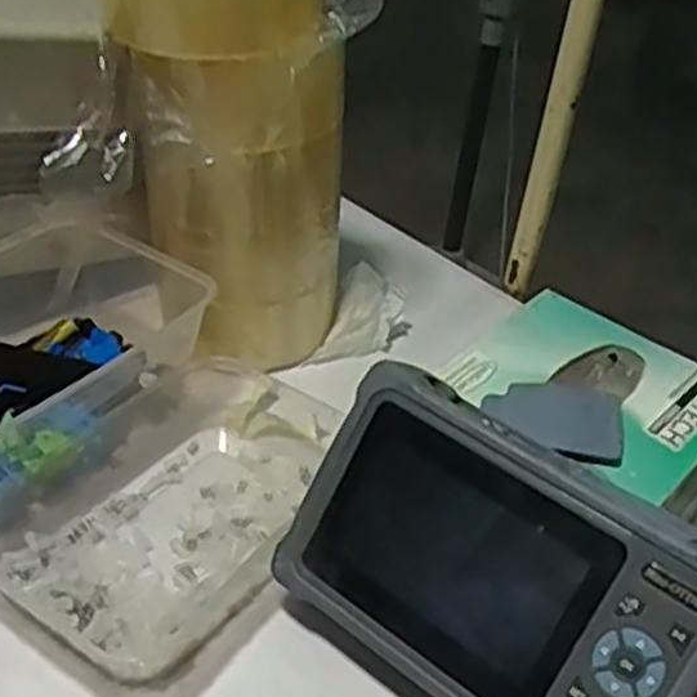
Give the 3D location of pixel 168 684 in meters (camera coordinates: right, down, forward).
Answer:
(-0.075, 0.139, 0.378)

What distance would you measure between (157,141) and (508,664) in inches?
11.28

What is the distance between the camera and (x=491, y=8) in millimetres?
1578

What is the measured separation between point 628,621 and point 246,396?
0.259m

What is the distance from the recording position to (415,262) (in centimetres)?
66.4

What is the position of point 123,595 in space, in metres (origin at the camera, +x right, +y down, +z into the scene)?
(-0.099, 0.109, 0.404)

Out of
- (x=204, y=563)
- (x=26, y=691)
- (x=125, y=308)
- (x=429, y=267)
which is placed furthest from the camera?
(x=429, y=267)

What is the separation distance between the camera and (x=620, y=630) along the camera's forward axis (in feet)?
1.063

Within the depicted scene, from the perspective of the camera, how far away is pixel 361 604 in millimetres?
377

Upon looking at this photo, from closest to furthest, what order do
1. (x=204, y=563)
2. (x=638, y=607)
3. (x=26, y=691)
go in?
1. (x=638, y=607)
2. (x=26, y=691)
3. (x=204, y=563)

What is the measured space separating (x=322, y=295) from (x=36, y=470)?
7.58 inches

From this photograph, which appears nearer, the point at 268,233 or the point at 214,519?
the point at 214,519

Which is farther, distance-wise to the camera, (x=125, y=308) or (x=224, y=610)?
(x=125, y=308)

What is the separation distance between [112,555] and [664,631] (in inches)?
9.58

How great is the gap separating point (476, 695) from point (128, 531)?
0.184 m

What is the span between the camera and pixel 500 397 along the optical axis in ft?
1.370

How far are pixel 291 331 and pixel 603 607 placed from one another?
0.876 feet

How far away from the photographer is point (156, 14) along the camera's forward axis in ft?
1.488

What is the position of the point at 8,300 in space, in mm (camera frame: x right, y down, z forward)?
(-195, -27, 540)

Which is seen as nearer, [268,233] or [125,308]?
[268,233]

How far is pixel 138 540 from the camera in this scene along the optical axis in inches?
17.15

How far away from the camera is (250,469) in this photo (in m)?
0.484

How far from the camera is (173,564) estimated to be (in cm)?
42.7
